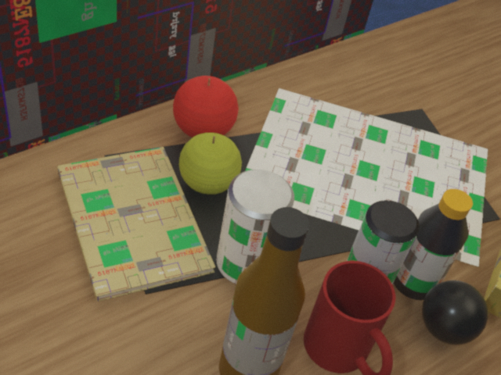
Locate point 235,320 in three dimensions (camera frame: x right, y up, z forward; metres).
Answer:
(-0.013, -0.116, 0.628)

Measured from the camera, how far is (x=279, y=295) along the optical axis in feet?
1.924

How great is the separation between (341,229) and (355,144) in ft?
0.490

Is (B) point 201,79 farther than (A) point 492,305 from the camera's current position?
Yes

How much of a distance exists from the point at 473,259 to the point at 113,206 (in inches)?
16.65

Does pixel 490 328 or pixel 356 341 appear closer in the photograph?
pixel 356 341

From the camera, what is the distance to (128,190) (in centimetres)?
83.6

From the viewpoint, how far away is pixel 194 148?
2.700ft

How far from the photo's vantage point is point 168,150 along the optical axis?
0.902 metres

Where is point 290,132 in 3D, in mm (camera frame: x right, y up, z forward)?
(52, 73, 954)

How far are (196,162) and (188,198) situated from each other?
5.6cm

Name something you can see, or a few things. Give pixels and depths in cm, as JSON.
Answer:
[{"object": "ball", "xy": [455, 312], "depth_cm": 72.6}]

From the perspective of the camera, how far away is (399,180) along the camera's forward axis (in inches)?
36.33

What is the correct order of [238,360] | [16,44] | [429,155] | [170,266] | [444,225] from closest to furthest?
[238,360]
[444,225]
[170,266]
[429,155]
[16,44]

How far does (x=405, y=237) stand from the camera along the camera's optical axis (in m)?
0.685

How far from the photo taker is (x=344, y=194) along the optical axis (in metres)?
0.893

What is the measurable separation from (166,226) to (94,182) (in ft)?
0.342

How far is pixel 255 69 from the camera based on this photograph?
4.830 feet
